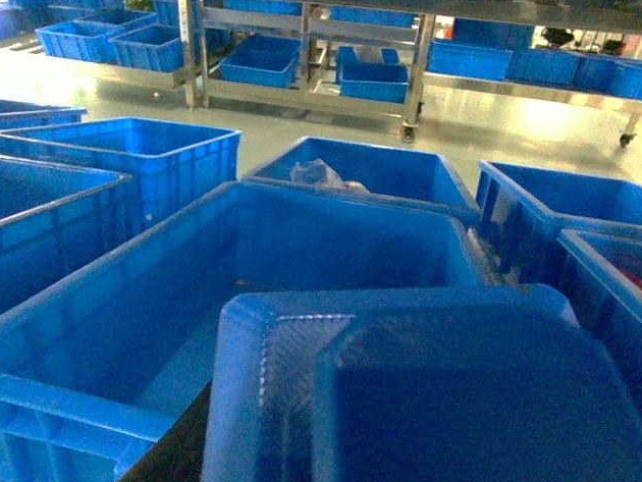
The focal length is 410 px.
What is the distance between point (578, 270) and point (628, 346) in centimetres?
13.0

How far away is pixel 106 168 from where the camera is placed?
684mm

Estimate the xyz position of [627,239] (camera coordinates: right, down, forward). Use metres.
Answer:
(0.397, -0.001, 0.523)

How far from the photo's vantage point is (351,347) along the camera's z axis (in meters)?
0.090

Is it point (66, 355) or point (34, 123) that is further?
point (34, 123)

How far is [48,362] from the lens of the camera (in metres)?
0.269

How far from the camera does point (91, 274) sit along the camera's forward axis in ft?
0.998

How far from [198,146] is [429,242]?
50.2cm

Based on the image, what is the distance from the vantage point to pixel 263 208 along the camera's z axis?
0.590 m

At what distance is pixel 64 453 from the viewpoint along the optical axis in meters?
0.210

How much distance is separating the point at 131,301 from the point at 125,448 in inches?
7.25

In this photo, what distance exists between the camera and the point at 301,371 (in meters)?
0.098

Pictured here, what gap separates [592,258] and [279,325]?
1.472 feet

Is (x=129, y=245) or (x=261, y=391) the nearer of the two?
(x=261, y=391)

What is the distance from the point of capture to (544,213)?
0.571m

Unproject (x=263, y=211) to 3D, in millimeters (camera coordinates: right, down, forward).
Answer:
(-82, -42, 591)

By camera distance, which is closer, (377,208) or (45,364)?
(45,364)

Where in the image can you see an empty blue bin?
(96, 303)
